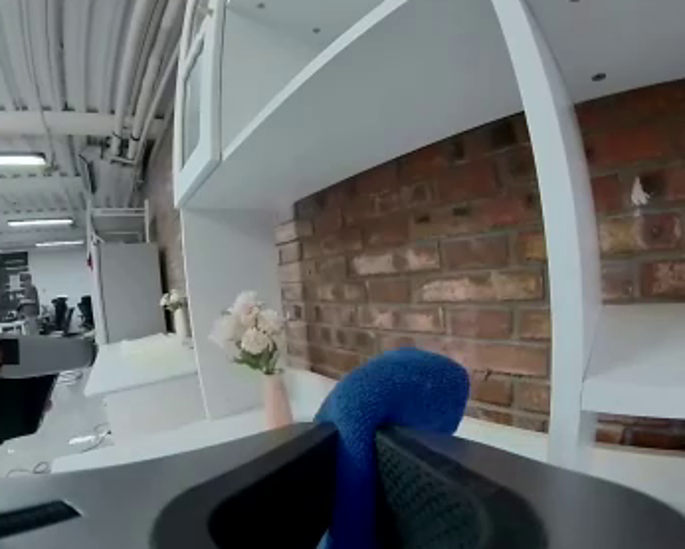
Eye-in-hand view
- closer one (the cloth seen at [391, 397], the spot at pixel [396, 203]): The cloth seen at [391, 397]
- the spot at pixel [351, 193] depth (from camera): 66.7 cm
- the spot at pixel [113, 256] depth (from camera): 215.5 cm
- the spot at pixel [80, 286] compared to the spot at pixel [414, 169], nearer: The spot at pixel [414, 169]
